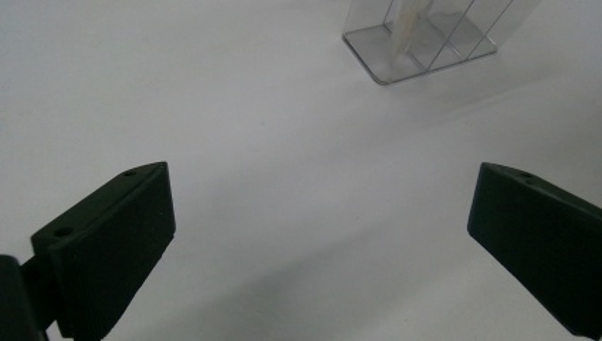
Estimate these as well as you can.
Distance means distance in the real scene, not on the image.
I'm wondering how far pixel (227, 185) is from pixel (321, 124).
7.1 cm.
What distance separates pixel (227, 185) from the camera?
16.9 cm.
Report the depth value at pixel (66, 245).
5.4 cm.
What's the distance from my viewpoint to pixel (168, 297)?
13.8 cm.
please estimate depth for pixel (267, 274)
14.9 cm.
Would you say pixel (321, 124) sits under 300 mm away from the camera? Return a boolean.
True
